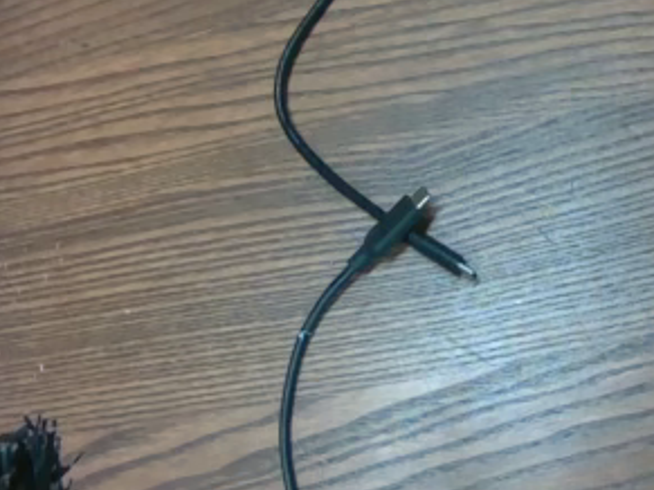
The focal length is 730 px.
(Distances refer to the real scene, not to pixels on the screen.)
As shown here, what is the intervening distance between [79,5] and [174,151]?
9.3 cm

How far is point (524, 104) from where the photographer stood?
28.1cm

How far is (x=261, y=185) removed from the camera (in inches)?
12.05

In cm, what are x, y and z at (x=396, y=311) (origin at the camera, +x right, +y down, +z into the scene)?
(2.7, 2.5, 28.0)

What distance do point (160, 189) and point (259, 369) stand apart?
0.089 m

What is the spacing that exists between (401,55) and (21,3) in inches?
7.45

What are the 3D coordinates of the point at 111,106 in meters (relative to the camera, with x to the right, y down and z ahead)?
(-0.094, -0.062, 0.335)

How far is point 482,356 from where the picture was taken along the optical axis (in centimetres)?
26.7

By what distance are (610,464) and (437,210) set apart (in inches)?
4.39

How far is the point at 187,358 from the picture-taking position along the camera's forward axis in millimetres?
300

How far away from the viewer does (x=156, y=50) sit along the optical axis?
13.16 inches

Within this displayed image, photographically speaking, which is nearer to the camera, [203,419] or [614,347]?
[614,347]

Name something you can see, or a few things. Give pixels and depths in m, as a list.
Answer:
- plug (416,232): 0.281 m

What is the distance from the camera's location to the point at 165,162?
32.1 cm

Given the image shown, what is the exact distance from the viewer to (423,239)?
27.7 cm

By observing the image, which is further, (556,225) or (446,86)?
(446,86)

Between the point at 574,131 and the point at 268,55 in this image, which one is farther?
the point at 268,55

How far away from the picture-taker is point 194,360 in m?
0.299
